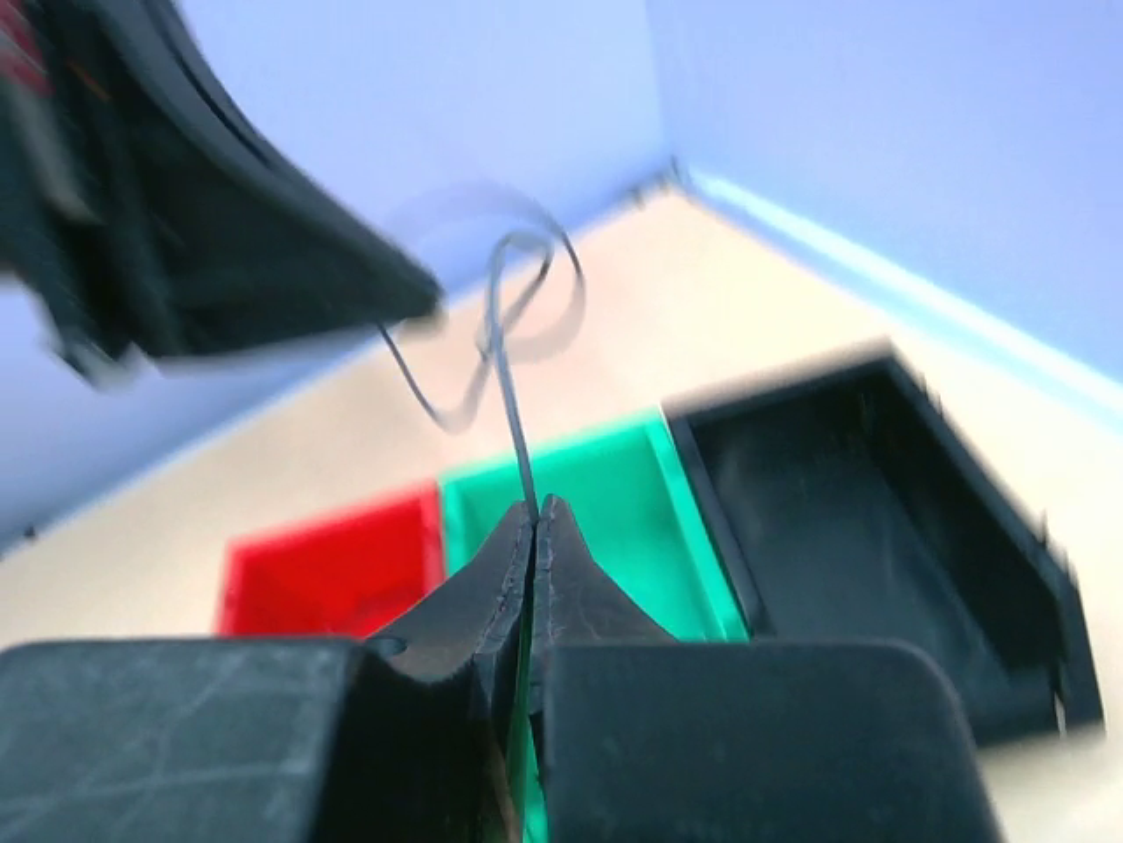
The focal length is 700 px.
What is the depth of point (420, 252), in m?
0.619
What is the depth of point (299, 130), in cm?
51.7
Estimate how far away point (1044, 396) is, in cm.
39.5
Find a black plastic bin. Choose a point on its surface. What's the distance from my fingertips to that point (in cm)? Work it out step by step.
Where the fingertips would meet: pixel (540, 516), depth ≈ 14.9 cm
Black plastic bin: pixel (855, 522), depth ≈ 36.8 cm
Ahead = object depth − fingertip depth = 36.8 − 14.9 = 21.9 cm
Right of the fingertips ≈ 16.0 cm
Down from the fingertips ≈ 3.2 cm
Distance = √(ahead² + right² + down²) = √(21.9² + 16.0² + 3.2²) = 27.3 cm
